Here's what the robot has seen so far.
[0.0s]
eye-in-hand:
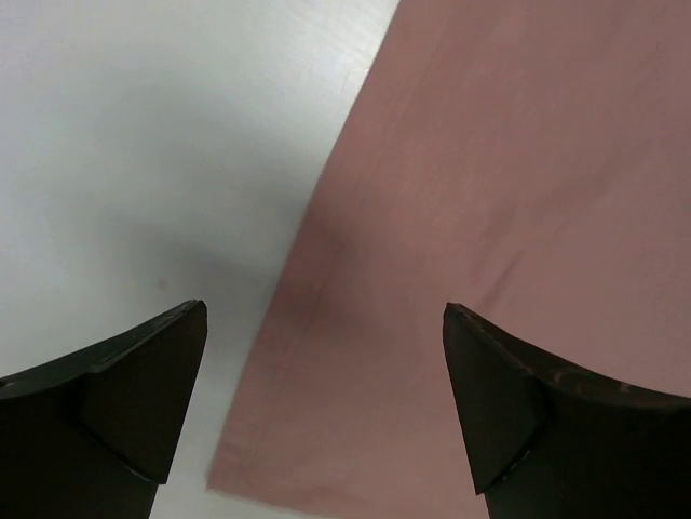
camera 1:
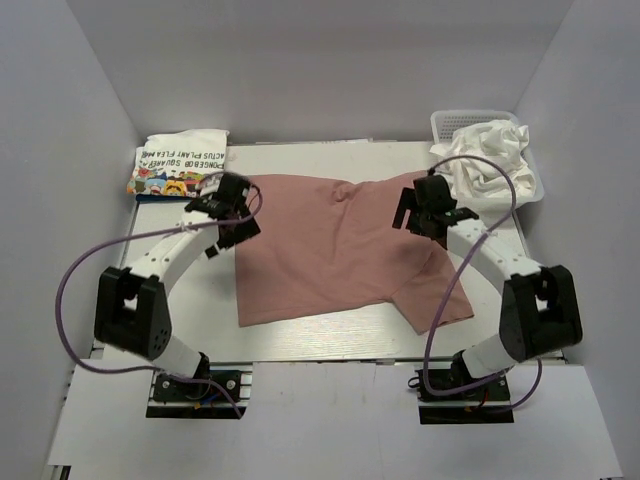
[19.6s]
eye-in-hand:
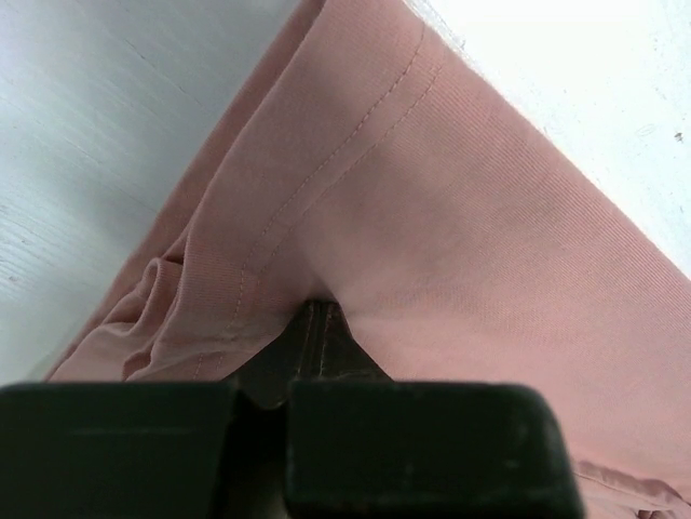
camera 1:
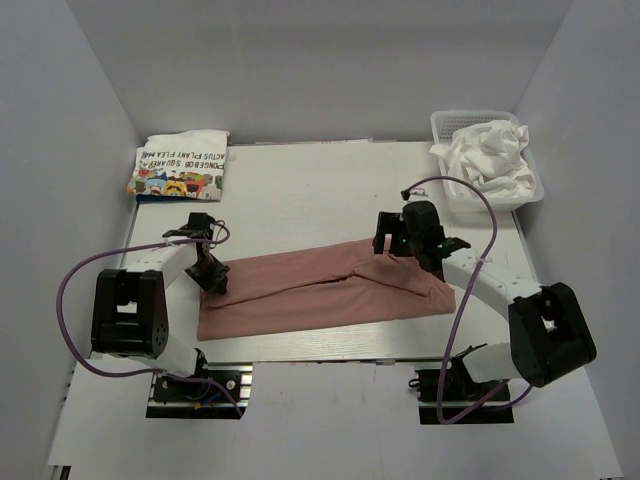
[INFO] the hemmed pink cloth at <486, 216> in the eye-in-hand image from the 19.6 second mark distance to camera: 12.1 centimetres.
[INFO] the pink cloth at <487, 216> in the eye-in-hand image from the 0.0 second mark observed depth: 23.6 centimetres.
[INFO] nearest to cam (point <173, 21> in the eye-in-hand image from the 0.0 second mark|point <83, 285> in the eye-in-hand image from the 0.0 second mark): Point <173, 21> in the eye-in-hand image from the 0.0 second mark.
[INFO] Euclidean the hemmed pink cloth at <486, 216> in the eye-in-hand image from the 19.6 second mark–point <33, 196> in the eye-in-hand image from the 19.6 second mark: 12.5 centimetres.
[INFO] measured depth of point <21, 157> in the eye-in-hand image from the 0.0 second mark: 22.0 centimetres.
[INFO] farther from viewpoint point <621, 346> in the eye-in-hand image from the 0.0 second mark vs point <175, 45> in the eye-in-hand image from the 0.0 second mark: Point <621, 346> in the eye-in-hand image from the 0.0 second mark.
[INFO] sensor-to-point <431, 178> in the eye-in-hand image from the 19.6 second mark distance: 11.3 centimetres.
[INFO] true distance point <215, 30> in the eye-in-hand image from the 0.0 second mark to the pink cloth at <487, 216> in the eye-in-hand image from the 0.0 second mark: 17.0 centimetres.
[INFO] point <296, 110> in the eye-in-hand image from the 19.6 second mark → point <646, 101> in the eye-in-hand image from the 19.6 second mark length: 8.7 centimetres.
